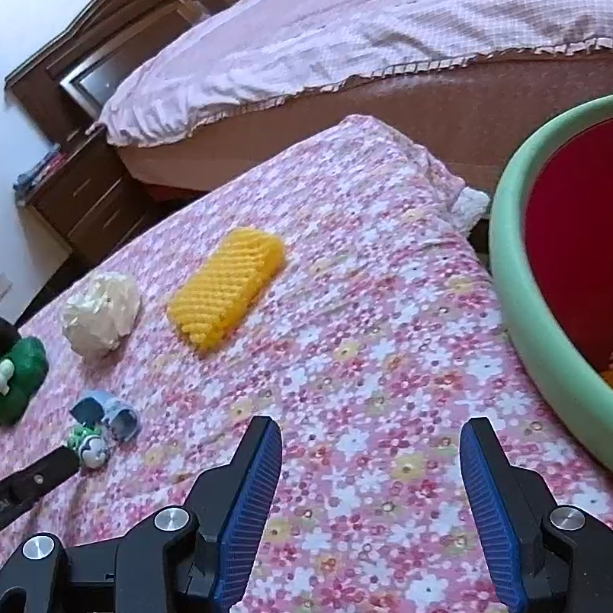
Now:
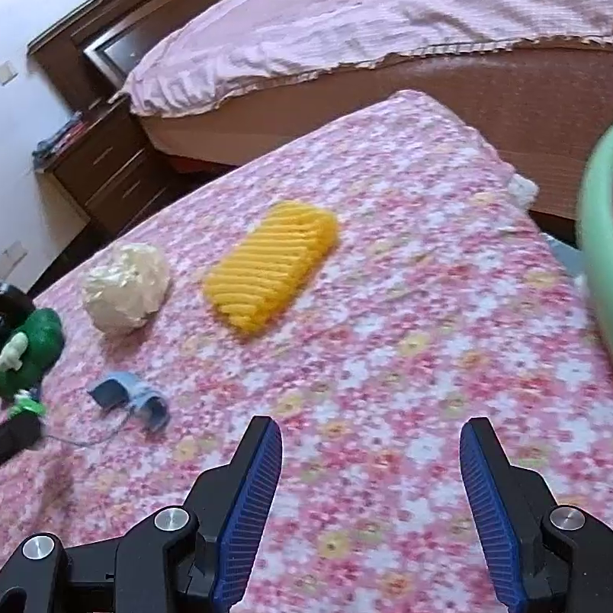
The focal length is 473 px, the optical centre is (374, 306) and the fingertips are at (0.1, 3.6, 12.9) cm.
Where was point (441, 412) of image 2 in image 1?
[366, 409]
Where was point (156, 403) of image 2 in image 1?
[128, 416]
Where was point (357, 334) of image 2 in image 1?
[298, 344]
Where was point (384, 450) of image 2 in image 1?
[318, 445]
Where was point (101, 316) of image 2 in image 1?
[78, 341]
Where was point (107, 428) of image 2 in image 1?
[86, 442]
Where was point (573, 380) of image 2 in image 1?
[484, 374]
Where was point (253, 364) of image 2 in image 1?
[210, 376]
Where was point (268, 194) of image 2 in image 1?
[227, 221]
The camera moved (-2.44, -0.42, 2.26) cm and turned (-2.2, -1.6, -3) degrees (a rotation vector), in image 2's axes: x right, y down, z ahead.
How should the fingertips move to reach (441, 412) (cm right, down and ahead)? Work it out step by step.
Same point in image 1: (366, 409)
Lens distortion: small
Without the rotation = (366, 409) rotated by (2.2, 1.6, 3) degrees = (374, 390)
Disparity in x = 374 - 441 = -67 px
Pixels from centre = 374 - 374 = 0 px
Depth = (focal length × move right - pixels from centre × move ahead) / disparity = (473 × (-2.44) - 0 × 2.26) / (-67) = (-1154.12 - 0) / (-67) = -1154.12 / (-67) = 17.2 cm
Right of the camera = (x - centre x) × depth / focal length = (441 - 374) × 17.2 / 473 = 2.4 cm
Down from the camera = (y - centre y) × depth / focal length = (412 - 306) × 17.2 / 473 = 3.9 cm
Offset = (right, down, depth) - fingertips = (2.4, 3.9, 17.2) - (0.1, 3.6, 12.9) = (2.3, 0.3, 4.3) cm
Is that point where the fingertips would close? no
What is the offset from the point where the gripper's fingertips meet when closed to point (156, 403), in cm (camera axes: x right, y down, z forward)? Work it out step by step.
Same point in image 1: (128, 416)
Lens distortion: too large to triangulate
Depth ≈ 22.1 cm
Right of the camera ≈ -11.2 cm
Down from the camera ≈ 5.0 cm
Offset = (right, down, depth) - fingertips = (-11.2, 5.0, 22.1) - (0.1, 3.6, 12.9) = (-11.3, 1.4, 9.2) cm
Is that point where the fingertips would close? no
